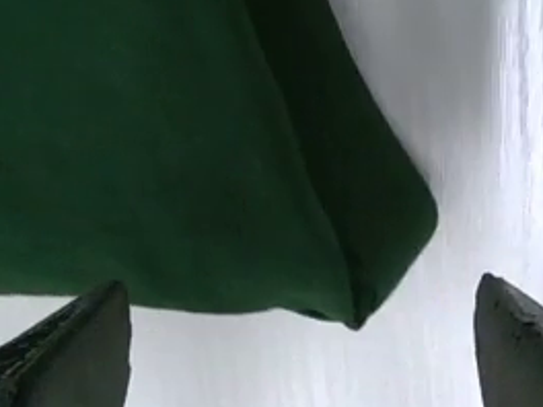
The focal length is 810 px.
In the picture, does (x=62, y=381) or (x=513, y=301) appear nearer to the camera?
(x=62, y=381)

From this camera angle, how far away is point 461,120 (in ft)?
0.552

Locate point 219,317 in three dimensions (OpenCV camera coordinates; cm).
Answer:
(-1.3, 2.8, 20.3)

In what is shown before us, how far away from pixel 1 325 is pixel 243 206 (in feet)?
0.266

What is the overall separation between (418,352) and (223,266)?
0.057 metres

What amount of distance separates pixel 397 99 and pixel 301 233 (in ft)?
0.115

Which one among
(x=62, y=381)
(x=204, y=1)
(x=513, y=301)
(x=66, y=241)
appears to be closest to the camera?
(x=62, y=381)

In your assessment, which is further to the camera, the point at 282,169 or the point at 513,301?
the point at 282,169

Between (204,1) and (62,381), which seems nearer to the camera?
(62,381)

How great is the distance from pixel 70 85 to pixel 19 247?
41mm

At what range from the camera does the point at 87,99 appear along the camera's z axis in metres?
0.166

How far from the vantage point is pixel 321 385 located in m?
0.210

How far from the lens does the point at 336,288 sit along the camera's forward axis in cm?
17.8

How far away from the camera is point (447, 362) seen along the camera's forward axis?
20.1 centimetres

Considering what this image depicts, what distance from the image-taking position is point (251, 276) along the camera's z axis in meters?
0.180

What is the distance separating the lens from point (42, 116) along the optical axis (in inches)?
6.66

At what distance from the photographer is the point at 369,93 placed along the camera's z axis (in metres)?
0.168

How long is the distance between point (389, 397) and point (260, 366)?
35 mm

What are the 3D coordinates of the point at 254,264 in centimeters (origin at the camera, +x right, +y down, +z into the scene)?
(-0.4, 1.3, 17.9)

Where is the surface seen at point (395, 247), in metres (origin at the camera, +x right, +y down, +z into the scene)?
(0.028, 0.010, 0.179)

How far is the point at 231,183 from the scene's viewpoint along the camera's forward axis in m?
0.171

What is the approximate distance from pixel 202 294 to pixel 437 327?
58mm

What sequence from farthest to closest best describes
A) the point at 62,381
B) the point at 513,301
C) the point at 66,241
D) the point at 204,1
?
the point at 66,241
the point at 204,1
the point at 513,301
the point at 62,381
